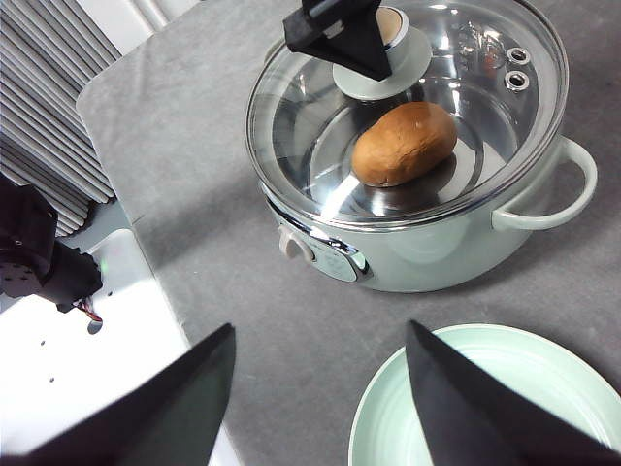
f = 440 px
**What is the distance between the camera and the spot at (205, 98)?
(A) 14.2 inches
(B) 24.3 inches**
(B) 24.3 inches

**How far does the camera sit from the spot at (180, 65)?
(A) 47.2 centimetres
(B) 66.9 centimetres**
(B) 66.9 centimetres

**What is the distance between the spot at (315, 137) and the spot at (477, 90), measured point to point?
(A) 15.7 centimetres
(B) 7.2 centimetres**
(A) 15.7 centimetres

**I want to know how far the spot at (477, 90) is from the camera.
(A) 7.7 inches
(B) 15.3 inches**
(B) 15.3 inches

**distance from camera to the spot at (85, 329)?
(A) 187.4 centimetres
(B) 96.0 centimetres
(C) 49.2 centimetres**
(C) 49.2 centimetres

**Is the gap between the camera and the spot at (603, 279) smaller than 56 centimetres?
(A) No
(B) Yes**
(B) Yes

